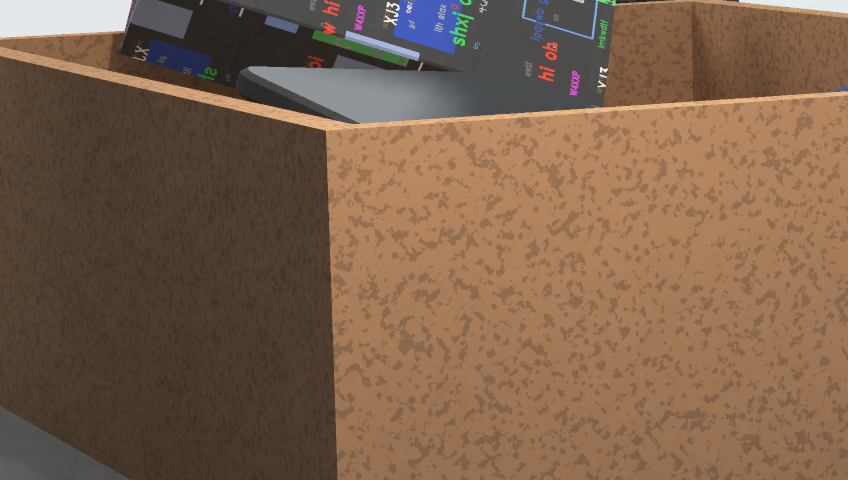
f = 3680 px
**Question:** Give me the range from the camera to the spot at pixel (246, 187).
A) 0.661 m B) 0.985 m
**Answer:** B)

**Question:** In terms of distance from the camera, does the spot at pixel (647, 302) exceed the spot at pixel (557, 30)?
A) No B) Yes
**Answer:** A)

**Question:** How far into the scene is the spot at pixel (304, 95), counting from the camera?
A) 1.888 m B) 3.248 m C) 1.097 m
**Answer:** C)

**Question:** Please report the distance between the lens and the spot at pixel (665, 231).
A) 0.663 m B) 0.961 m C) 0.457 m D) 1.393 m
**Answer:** B)

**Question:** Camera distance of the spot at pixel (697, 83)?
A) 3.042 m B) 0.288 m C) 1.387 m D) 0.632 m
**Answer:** C)

